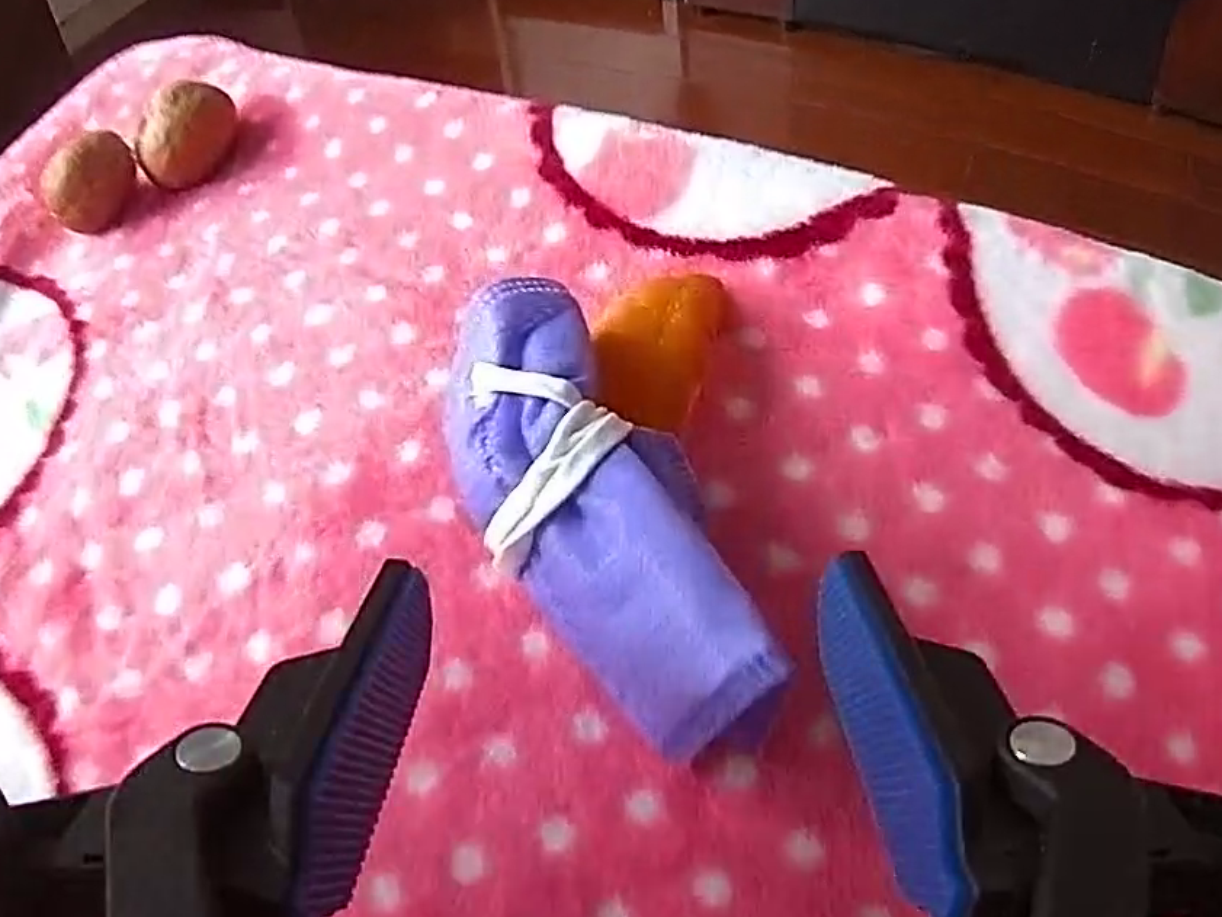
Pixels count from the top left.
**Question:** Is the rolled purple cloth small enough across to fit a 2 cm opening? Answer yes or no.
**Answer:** No.

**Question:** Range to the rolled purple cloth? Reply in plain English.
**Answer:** I'd estimate 14.6 cm.

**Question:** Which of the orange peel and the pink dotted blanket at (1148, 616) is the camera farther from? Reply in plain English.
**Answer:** I'd go with the orange peel.

